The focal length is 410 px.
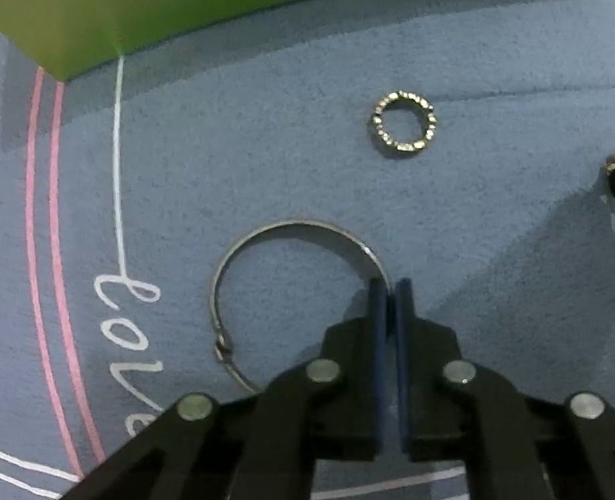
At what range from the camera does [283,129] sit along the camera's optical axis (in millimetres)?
139

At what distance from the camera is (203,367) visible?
0.136 m

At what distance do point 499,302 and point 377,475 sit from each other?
77mm

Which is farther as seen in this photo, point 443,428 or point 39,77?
point 39,77

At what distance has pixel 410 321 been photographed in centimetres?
10.2

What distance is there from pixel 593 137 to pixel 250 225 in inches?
5.46

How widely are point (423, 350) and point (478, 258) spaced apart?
0.185 ft

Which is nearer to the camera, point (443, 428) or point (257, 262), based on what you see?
point (443, 428)

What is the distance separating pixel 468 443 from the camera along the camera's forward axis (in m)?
0.068

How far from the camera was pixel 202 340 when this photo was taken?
0.136 metres

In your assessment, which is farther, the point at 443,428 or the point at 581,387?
the point at 581,387

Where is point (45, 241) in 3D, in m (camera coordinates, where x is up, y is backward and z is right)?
(-0.001, -0.141, -0.106)

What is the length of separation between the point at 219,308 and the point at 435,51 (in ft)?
0.402

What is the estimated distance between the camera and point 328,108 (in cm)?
13.8

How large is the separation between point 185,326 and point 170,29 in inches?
4.28

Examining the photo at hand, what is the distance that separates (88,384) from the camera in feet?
0.450

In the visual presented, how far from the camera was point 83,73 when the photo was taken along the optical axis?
0.143 metres

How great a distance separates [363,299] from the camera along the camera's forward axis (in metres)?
0.135

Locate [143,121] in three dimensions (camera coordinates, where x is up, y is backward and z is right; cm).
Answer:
(4.5, -14.1, -6.3)

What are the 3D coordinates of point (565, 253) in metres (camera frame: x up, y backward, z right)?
(-0.004, -0.131, 0.095)

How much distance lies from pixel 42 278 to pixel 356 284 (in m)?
0.123
